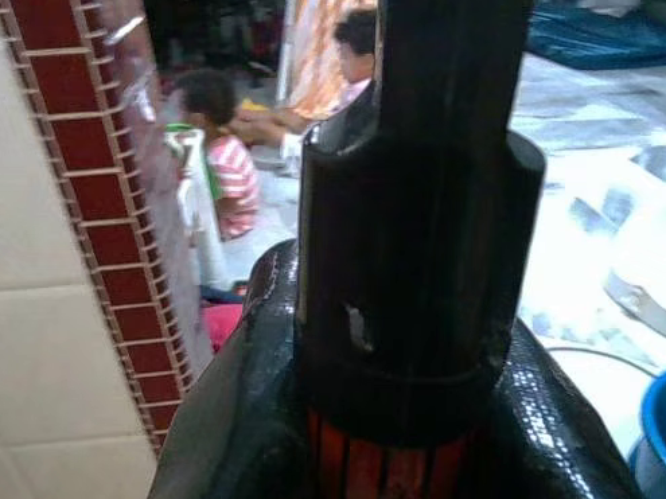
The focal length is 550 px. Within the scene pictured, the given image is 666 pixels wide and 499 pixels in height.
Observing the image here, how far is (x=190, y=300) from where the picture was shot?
0.678 m

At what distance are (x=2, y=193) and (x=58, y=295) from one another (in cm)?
11.7

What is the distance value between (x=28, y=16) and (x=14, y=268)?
0.236 metres

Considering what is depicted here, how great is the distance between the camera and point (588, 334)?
114.8 cm

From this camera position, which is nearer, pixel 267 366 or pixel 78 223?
pixel 267 366

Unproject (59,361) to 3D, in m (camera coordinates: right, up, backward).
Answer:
(-0.297, -0.122, -0.592)

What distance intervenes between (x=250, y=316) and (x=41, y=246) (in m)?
0.509

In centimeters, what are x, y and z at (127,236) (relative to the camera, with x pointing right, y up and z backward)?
(-19.0, 1.2, -50.8)

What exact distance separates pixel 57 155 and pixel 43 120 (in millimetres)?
31

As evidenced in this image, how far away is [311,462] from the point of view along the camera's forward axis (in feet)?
0.196

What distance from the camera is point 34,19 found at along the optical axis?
1.310ft

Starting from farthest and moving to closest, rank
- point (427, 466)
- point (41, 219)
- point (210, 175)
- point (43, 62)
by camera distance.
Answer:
point (210, 175) → point (41, 219) → point (43, 62) → point (427, 466)

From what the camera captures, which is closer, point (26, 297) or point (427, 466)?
point (427, 466)

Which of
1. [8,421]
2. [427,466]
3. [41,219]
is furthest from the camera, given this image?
[8,421]

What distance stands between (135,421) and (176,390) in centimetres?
8.1

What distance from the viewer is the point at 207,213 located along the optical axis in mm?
1187

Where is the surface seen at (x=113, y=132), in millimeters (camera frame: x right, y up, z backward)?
(-181, 96, -455)

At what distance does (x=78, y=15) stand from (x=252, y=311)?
1.365 feet

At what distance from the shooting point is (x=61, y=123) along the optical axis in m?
0.443

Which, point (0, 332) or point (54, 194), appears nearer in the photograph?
point (54, 194)

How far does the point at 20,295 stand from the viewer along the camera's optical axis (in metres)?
0.538

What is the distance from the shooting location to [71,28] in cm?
40.7

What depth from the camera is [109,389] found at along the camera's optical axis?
624 millimetres
